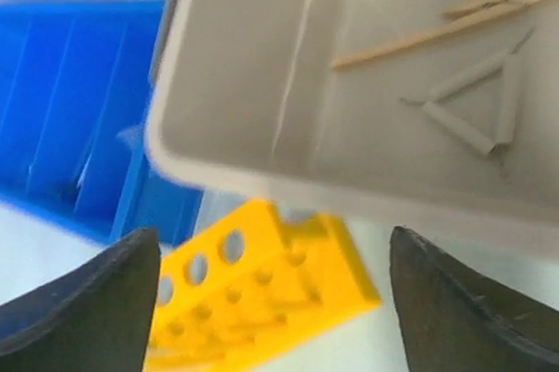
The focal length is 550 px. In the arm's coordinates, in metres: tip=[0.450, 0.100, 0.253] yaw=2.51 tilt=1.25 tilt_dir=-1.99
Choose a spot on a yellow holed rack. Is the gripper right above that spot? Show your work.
Yellow holed rack: pixel (207, 337)
Where the gripper would land: (481, 296)
Offset right in the image ≈ -0.192 m
Offset up in the image ≈ -0.023 m
Image right, in the arm's axes = (cos(yaw), sin(yaw)) = (cos(2.51), sin(2.51)) = (-0.807, 0.590)
Image up, in the arm's axes = (-sin(yaw), cos(yaw)) = (-0.590, -0.807)
Move = offset right × image right + offset up × image up = -0.192 × (-0.807, 0.590) + (-0.023) × (-0.590, -0.807) = (0.169, -0.095) m
New position = tip + move = (0.450, 0.100) + (0.169, -0.095) = (0.619, 0.005) m
Length of the move = √(0.169² + (-0.095)²) = 0.194 m
Lined up (within 0.02 m)? 0.194 ≥ 0.02, so no
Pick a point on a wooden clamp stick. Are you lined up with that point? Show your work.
Wooden clamp stick: pixel (513, 0)
Where the gripper would land: (481, 296)
Offset right in the image ≈ 0.045 m
Offset up in the image ≈ 0.183 m
Image right, in the arm's axes = (cos(yaw), sin(yaw)) = (cos(2.51), sin(2.51)) = (-0.807, 0.590)
Image up, in the arm's axes = (-sin(yaw), cos(yaw)) = (-0.590, -0.807)
Move = offset right × image right + offset up × image up = 0.045 × (-0.807, 0.590) + 0.183 × (-0.590, -0.807) = (-0.144, -0.121) m
New position = tip + move = (0.450, 0.100) + (-0.144, -0.121) = (0.306, -0.021) m
Length of the move = √((-0.144)² + (-0.121)²) = 0.188 m
Lined up (within 0.02 m)? 0.188 ≥ 0.02, so no
